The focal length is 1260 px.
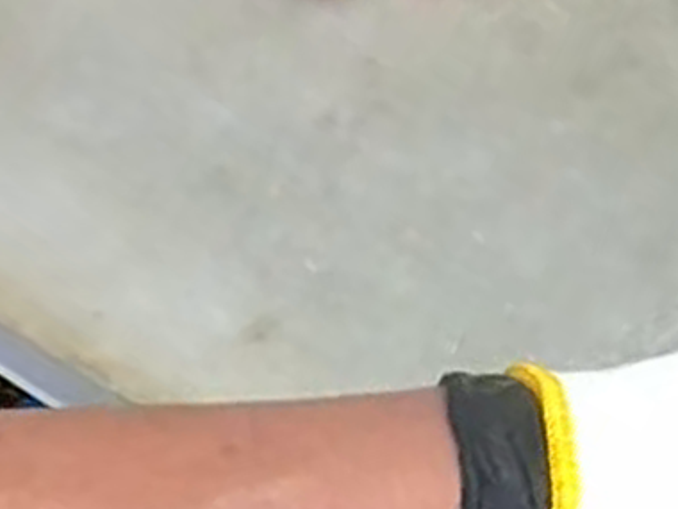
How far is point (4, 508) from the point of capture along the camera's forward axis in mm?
276

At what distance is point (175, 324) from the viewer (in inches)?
15.85

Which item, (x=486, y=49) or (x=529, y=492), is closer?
(x=529, y=492)

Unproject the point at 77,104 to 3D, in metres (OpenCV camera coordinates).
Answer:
(-0.085, -0.049, 0.428)

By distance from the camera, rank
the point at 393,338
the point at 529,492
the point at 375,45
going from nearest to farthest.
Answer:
the point at 529,492 → the point at 393,338 → the point at 375,45

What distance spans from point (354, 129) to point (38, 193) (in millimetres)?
103

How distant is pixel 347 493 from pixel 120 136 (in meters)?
0.188

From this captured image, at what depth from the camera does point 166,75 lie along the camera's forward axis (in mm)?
431

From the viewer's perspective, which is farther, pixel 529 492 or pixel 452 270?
pixel 452 270

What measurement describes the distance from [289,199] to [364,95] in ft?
0.149

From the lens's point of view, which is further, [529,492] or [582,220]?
[582,220]

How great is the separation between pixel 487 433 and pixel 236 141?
173mm

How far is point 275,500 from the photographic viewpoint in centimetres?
27.5

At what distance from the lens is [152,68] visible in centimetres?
43.2

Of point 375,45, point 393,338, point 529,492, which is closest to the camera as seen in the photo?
point 529,492

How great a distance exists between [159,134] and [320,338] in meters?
0.088

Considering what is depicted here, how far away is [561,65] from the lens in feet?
1.407

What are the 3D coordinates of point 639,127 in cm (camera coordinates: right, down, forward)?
(10.1, -4.3, 41.7)

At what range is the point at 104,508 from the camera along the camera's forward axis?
0.915 feet

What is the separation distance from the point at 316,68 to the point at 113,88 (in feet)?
0.220

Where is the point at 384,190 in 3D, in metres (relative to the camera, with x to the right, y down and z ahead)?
(0.015, -0.021, 0.415)

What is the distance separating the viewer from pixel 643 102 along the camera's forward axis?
42.0cm

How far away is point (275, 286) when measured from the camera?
1.325 feet
